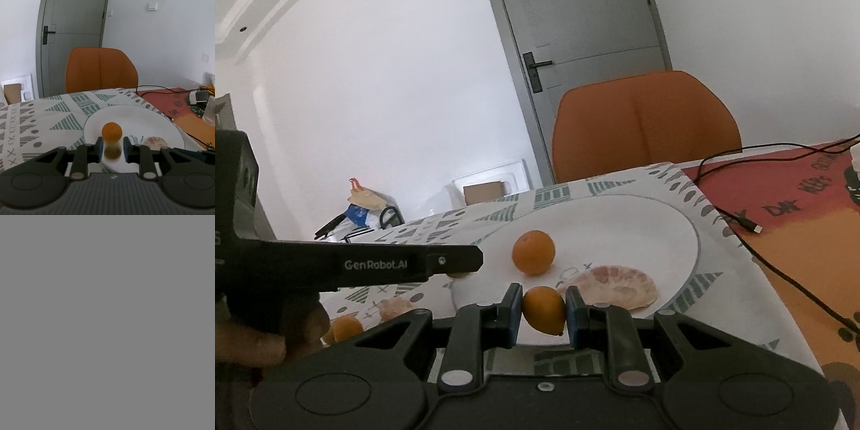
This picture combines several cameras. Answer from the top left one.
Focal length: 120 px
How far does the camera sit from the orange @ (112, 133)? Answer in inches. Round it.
9 inches.

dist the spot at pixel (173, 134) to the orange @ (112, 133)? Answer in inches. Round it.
6 inches.

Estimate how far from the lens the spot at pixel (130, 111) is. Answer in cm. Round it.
31 centimeters.

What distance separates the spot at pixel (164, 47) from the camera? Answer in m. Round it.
0.80 meters.

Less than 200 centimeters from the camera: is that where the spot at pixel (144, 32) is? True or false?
True.

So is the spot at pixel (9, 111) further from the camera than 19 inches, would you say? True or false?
False.

